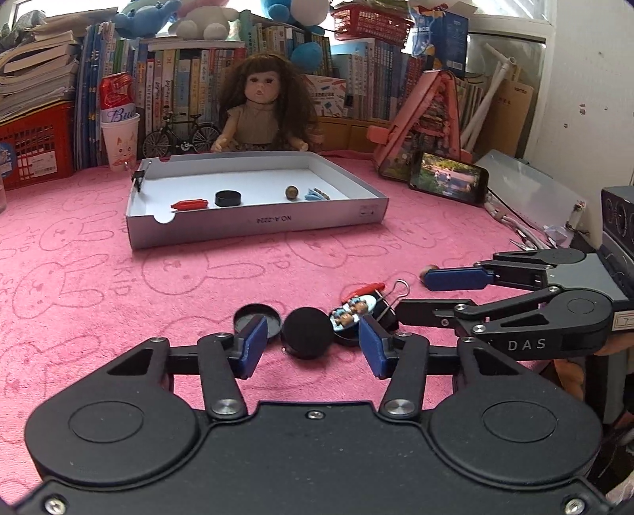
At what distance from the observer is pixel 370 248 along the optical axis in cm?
32.1

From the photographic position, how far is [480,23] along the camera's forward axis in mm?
653

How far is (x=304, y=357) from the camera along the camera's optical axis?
177mm

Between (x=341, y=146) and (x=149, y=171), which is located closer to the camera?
(x=149, y=171)

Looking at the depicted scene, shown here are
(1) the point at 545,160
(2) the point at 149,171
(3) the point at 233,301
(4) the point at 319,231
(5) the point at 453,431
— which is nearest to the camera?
(5) the point at 453,431

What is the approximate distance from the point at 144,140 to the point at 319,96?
0.400m

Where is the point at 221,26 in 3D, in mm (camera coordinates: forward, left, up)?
(471, 198, 471)

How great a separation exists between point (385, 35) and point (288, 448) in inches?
34.05

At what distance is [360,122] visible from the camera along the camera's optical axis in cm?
68.5

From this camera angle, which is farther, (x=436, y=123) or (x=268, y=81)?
(x=436, y=123)

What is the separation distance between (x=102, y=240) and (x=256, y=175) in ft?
0.914

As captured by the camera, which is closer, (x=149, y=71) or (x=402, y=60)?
(x=149, y=71)

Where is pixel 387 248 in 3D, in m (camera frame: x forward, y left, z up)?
(0.324, -0.081, 0.001)

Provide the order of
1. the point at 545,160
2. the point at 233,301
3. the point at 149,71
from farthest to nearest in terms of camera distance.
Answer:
the point at 545,160
the point at 149,71
the point at 233,301

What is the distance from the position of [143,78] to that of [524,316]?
2.217 feet

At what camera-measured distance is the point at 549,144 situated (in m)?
0.579

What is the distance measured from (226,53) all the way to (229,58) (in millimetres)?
14

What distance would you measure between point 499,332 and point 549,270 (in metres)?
0.088

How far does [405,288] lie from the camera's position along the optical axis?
0.865 feet

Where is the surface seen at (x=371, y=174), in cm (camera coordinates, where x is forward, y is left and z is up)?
(58.6, -11.4, 15.4)

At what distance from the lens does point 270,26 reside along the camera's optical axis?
540 mm

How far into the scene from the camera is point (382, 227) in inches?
14.70

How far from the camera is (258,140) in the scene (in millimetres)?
532
